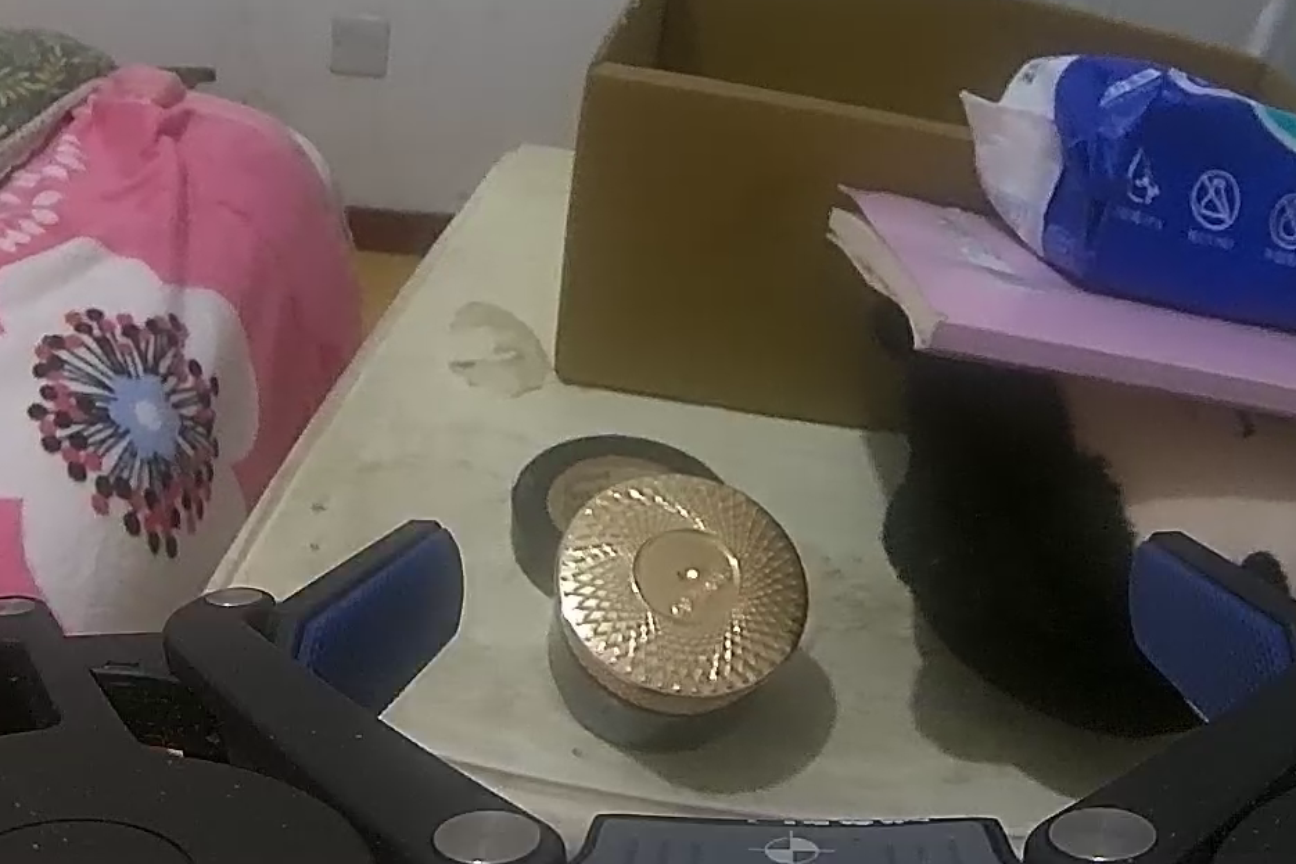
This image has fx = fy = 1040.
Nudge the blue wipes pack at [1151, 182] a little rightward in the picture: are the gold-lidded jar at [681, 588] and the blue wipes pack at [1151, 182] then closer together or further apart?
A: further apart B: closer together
A
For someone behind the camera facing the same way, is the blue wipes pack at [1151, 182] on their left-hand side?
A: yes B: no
B
